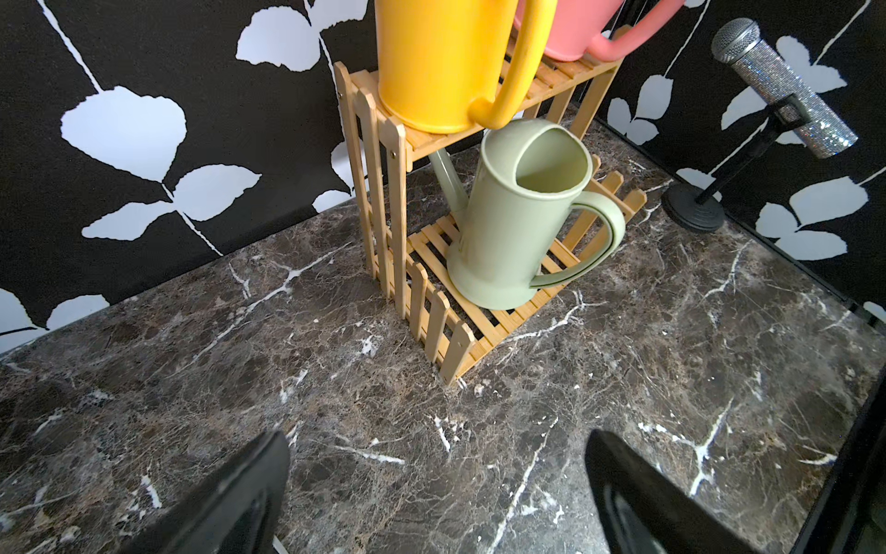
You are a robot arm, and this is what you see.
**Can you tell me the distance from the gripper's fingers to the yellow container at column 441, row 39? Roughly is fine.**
201 millimetres

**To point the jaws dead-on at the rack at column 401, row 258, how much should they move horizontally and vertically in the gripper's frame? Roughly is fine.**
Left by 36 millimetres, down by 54 millimetres

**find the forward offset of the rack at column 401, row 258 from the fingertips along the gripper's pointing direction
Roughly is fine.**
240 millimetres

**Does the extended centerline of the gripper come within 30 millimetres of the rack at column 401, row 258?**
No

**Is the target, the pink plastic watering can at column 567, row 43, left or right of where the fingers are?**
Right

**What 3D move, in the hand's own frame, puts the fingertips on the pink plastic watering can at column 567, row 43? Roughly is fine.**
Right by 118 millimetres, up by 131 millimetres, forward by 267 millimetres

